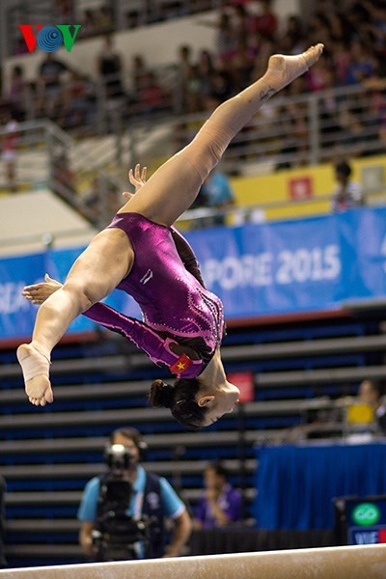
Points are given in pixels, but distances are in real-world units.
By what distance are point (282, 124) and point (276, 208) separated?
2.07 metres

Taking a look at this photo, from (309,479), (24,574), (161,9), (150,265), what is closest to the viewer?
(24,574)

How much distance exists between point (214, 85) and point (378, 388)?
6.33 meters

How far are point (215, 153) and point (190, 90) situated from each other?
14910 millimetres

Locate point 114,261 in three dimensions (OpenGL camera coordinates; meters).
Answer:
(-0.27, 0.10, -6.77)

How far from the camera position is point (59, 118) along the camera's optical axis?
2412cm

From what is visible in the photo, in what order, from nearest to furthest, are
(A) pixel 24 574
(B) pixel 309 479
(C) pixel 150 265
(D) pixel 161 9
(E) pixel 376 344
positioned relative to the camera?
(A) pixel 24 574, (C) pixel 150 265, (B) pixel 309 479, (E) pixel 376 344, (D) pixel 161 9

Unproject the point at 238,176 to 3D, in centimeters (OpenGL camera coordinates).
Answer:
(49, 120, -2106)

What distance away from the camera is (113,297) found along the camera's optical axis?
17.6 metres

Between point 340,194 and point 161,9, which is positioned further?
point 161,9

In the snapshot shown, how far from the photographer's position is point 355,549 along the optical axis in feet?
19.7

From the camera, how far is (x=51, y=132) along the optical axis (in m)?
20.4

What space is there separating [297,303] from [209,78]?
618 centimetres

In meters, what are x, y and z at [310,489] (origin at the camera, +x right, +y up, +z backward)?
(0.89, -1.51, -15.02)

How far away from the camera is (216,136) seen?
749cm

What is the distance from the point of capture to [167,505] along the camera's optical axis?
12066 mm

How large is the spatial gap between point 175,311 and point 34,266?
36.7 feet

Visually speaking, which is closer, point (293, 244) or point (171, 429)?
point (293, 244)

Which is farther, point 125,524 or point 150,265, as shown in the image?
point 125,524

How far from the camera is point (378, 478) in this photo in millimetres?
14305

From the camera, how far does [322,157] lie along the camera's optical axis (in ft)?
65.9

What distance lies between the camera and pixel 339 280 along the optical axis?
52.6 feet

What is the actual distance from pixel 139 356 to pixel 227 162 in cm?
261
